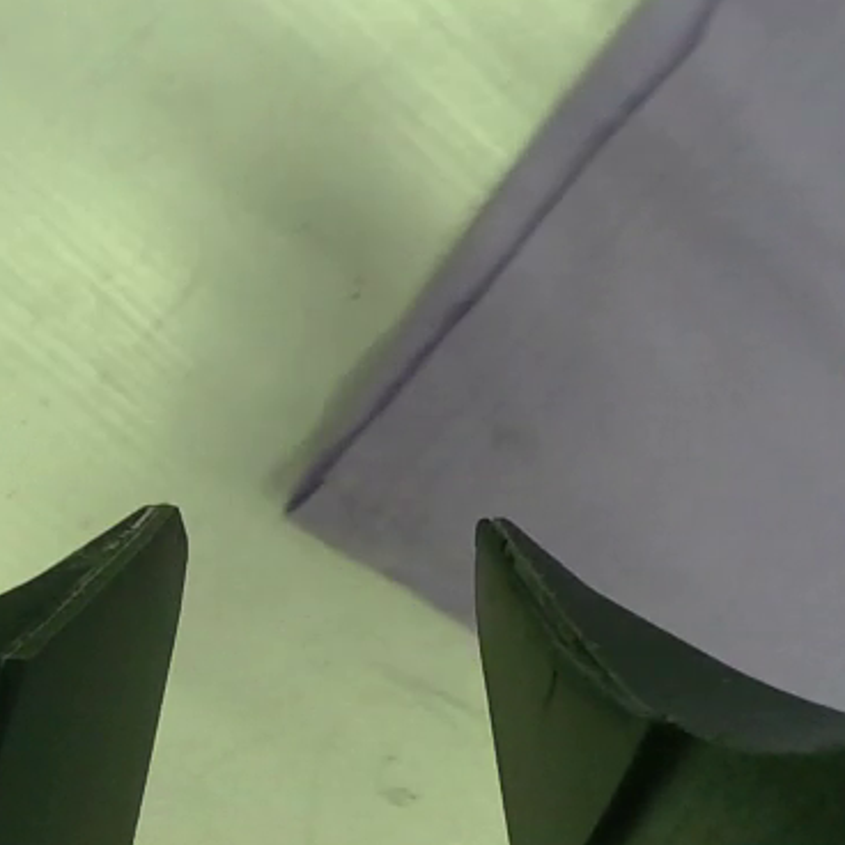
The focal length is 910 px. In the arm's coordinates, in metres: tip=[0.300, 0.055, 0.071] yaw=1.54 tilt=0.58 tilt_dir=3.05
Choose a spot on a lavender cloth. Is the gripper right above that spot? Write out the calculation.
Lavender cloth: at (756, 340)
Going straight down, the gripper lands at: (326, 431)
Error right in the image ~ 0.094 m
Error up in the image ~ 0.022 m
Image right, in the arm's axes = (cos(yaw), sin(yaw)) = (cos(1.54), sin(1.54)) = (0.031, 1.000)
Image up, in the arm's axes = (-sin(yaw), cos(yaw)) = (-1.000, 0.031)
Move = error right * image right + error up * image up = 0.094 * (0.031, 1.000) + 0.022 * (-1.000, 0.031) = (-0.019, 0.095) m
New position = tip + move = (0.300, 0.055) + (-0.019, 0.095) = (0.281, 0.150) m
Distance to move = sqrt((-0.019)**2 + 0.095**2) = 0.097 m
Lined up (within 0.02 m)? 0.097 >= 0.02, so no
